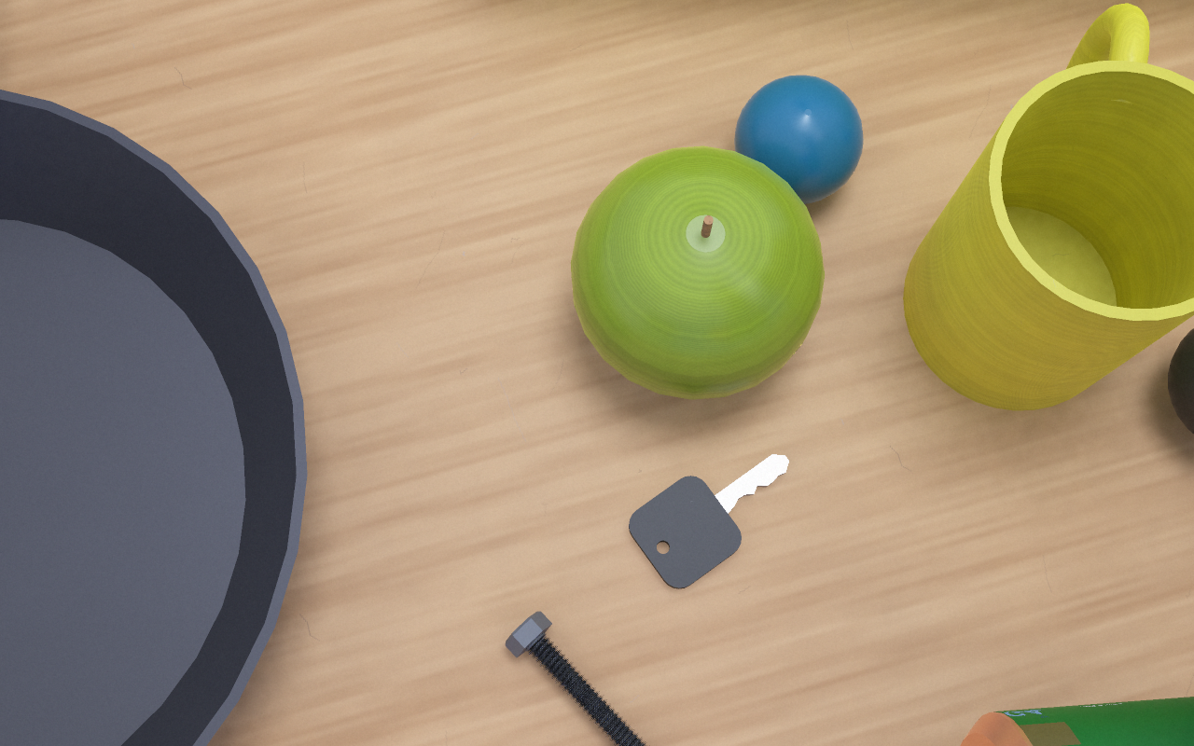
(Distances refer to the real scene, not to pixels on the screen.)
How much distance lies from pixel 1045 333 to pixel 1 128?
30.6cm

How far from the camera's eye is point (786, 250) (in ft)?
1.222

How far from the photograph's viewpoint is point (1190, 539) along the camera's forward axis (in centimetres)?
41.5

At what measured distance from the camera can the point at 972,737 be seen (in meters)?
0.300

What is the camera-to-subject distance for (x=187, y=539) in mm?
411

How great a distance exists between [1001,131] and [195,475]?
252 millimetres

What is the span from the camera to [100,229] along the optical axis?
16.86 inches

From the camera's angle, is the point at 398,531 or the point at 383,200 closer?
the point at 398,531

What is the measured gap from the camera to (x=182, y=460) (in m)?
0.417

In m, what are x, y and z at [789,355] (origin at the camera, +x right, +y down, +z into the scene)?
(0.055, -0.005, 0.389)

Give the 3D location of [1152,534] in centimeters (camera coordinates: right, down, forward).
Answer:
(16.9, 4.9, 41.5)

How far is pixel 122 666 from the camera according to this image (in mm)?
401

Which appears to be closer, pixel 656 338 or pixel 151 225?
pixel 656 338

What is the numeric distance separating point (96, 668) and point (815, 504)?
0.219m

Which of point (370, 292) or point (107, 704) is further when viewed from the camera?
point (370, 292)

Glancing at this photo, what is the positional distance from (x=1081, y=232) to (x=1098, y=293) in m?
0.020

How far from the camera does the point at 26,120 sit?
406mm

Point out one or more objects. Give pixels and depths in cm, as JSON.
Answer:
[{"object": "key", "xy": [696, 523], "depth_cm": 41.3}, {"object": "mug", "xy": [1075, 220], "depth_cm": 43.1}]
